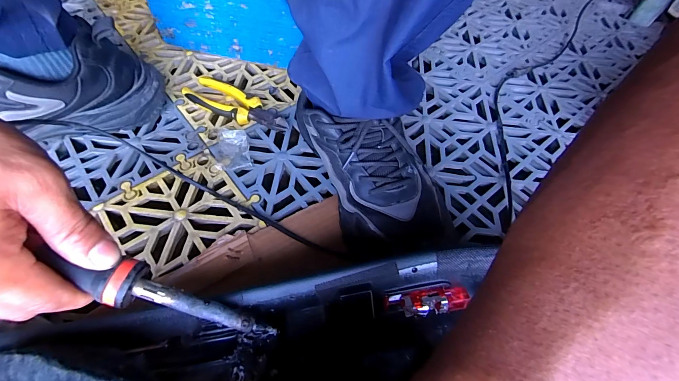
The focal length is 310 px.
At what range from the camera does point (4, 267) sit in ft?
0.473

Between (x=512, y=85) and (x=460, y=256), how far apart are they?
396 mm

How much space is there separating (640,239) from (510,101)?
462 mm

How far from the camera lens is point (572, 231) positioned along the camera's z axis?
0.098m

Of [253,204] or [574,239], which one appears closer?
[574,239]

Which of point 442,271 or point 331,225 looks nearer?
point 442,271

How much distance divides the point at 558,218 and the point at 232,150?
352 mm

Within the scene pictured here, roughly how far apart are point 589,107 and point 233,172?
1.722 ft

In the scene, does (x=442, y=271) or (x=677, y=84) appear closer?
(x=677, y=84)

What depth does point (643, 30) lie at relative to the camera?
58.2 cm

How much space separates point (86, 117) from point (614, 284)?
0.484 m

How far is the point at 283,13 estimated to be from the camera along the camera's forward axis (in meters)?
0.412

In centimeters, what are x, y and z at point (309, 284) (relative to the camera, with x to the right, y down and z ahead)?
(-2.2, 6.7, 22.3)

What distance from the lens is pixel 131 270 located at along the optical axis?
19.1 cm

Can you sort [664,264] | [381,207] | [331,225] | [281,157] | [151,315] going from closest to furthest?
[664,264] → [151,315] → [381,207] → [331,225] → [281,157]

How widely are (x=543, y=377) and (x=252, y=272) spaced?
26.4 cm

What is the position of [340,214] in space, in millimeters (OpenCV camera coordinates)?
(1, 25, 332)

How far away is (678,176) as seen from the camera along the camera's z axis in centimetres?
8.0

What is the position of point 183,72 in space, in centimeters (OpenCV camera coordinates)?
(-23.7, -17.9, 47.5)

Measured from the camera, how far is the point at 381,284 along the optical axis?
228 millimetres

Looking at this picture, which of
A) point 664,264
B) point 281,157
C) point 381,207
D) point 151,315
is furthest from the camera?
point 281,157

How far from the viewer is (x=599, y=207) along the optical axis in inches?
3.67

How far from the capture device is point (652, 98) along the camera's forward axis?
0.092m
